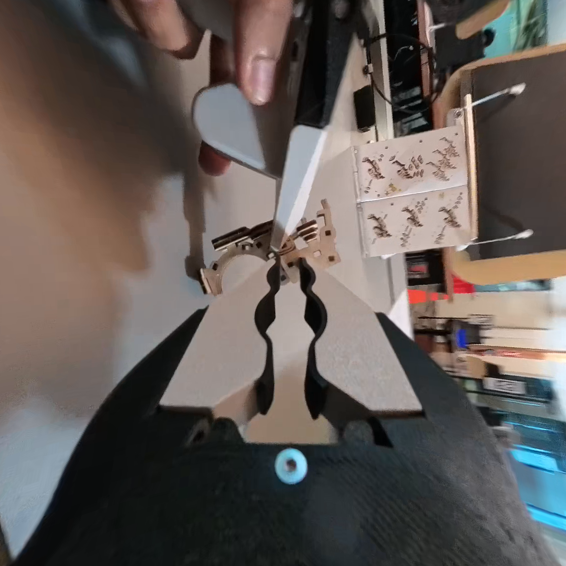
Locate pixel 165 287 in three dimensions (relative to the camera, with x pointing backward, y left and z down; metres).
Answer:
(-0.155, 0.067, 0.003)

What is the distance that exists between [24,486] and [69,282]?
3.12 inches

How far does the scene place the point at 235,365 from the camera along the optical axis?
0.075 meters

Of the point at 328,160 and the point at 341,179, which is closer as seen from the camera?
the point at 328,160

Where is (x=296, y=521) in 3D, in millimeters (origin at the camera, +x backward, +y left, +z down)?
(-43, -2, 39)

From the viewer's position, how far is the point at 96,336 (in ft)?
0.414

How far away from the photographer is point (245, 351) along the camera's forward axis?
0.079 m

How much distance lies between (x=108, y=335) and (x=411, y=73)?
2.086 meters

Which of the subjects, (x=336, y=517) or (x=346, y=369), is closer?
(x=336, y=517)

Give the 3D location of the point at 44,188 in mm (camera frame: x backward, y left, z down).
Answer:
(-113, 98, -39)

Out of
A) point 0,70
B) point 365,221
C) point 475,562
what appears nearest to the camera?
point 475,562

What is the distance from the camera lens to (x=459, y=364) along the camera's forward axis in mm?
3590

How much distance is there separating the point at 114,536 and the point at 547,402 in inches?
281.37

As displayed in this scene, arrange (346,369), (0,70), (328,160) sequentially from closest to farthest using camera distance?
(346,369) < (0,70) < (328,160)

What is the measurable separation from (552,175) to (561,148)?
3.9 cm

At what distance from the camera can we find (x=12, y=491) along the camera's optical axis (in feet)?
0.335

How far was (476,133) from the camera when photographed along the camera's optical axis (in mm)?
390

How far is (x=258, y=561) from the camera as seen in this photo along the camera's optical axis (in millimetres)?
39

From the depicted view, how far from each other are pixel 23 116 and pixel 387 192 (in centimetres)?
41.1

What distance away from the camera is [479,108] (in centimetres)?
38.5

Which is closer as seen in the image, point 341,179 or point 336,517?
point 336,517

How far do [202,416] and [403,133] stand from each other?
2.531m

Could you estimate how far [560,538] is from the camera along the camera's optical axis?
4.509 meters
